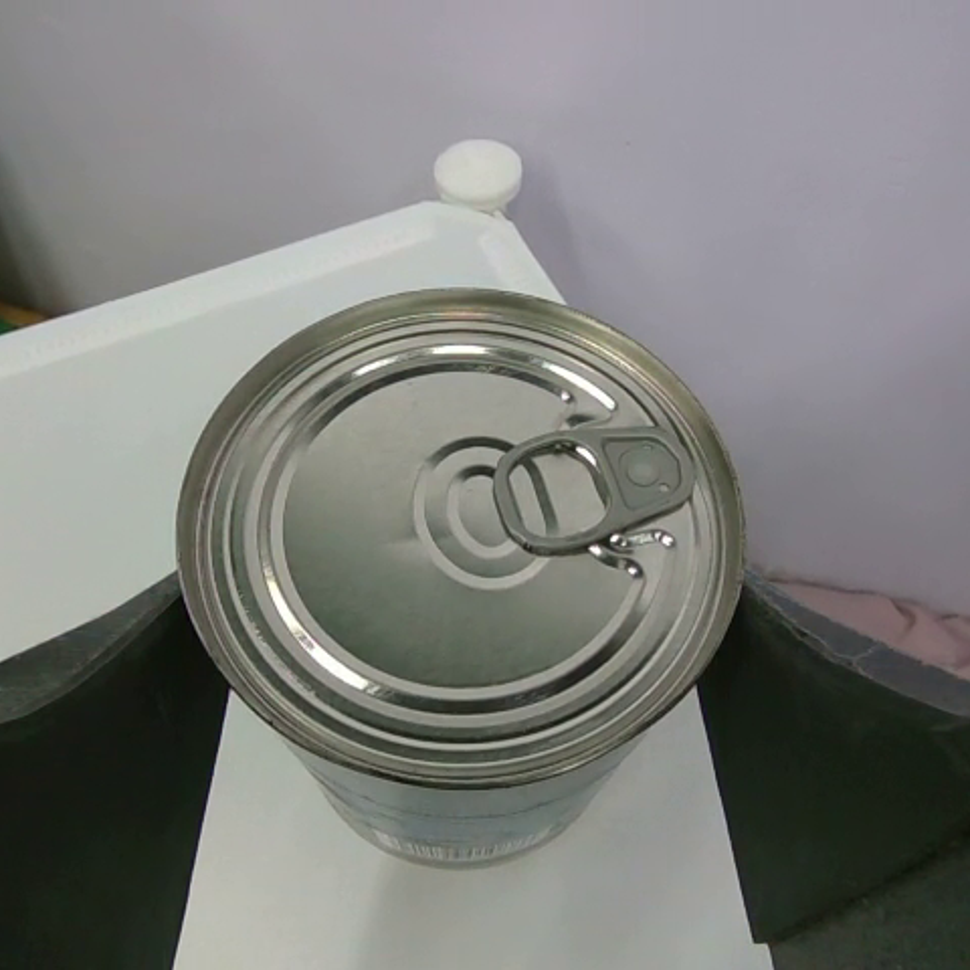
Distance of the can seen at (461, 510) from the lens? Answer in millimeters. 109 mm
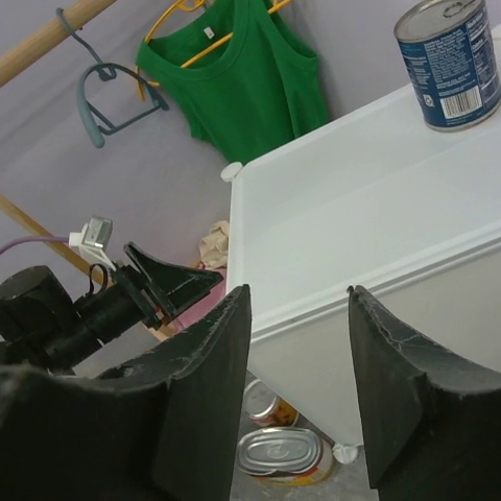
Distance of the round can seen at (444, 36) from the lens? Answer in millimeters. 362 mm
